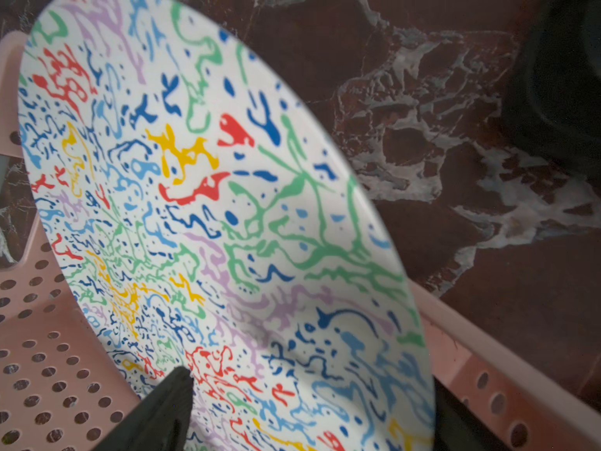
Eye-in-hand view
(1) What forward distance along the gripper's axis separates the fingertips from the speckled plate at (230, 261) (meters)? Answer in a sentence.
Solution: In the pointing direction, the distance still to close between the jaws and the speckled plate at (230, 261) is 0.018 meters.
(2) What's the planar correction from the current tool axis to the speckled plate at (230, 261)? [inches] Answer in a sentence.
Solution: The in-plane displacement from the gripper axis to the speckled plate at (230, 261) amounts to 1.0 inches to the left and 1.4 inches up.
